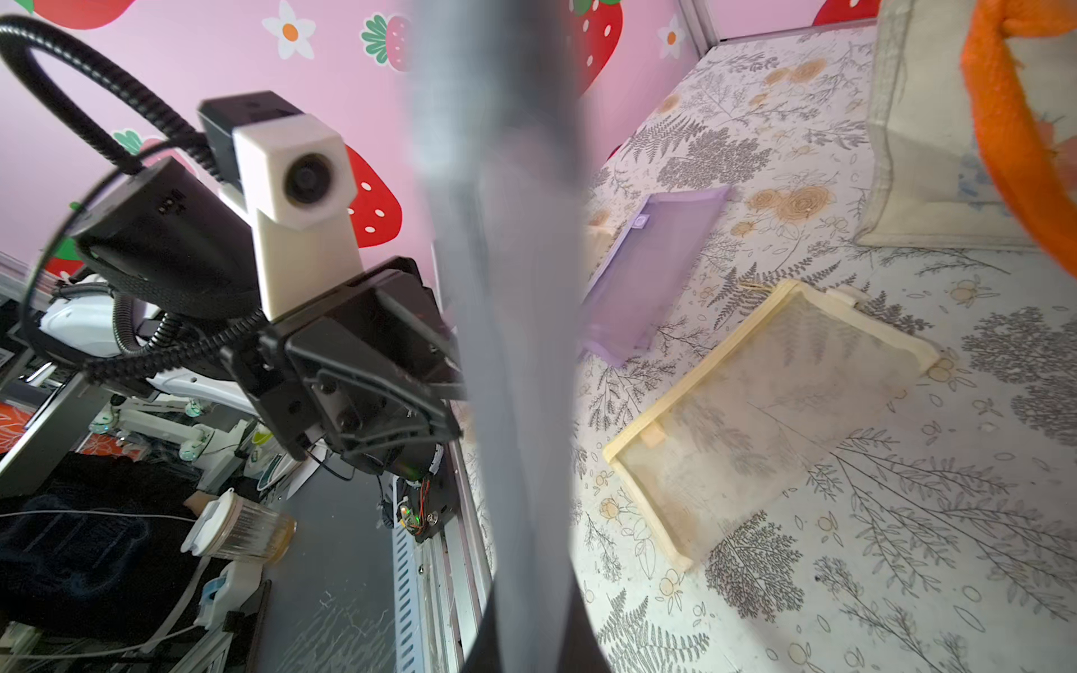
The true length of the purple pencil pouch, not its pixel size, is 0.225 m.
